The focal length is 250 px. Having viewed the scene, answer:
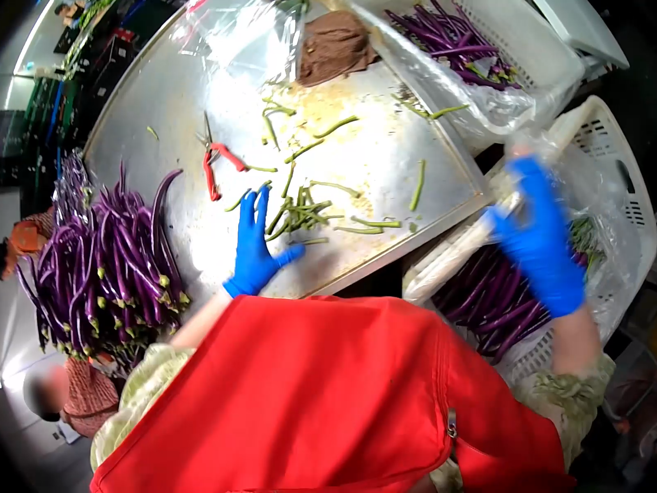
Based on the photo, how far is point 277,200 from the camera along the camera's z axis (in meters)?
0.470

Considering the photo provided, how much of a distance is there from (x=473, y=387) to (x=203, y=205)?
1.950ft

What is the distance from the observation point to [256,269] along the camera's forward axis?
366 mm

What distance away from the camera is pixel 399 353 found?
0.170 metres

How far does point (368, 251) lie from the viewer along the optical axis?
1.438 feet

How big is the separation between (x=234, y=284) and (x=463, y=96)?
1.649 ft

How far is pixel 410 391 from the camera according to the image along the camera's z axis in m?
0.159

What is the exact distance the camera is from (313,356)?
156 mm

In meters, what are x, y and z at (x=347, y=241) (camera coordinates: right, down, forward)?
(0.033, -0.008, 0.448)

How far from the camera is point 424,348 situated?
201 mm

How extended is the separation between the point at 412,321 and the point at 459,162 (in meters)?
0.303

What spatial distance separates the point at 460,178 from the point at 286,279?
1.223 feet

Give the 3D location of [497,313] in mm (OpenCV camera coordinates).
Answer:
(419, 168, 507)

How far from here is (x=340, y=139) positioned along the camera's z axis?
1.390ft

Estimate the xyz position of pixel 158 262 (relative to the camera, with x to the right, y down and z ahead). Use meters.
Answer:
(-0.440, 0.042, 0.545)

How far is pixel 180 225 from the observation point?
556 mm

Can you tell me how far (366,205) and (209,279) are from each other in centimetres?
41.1
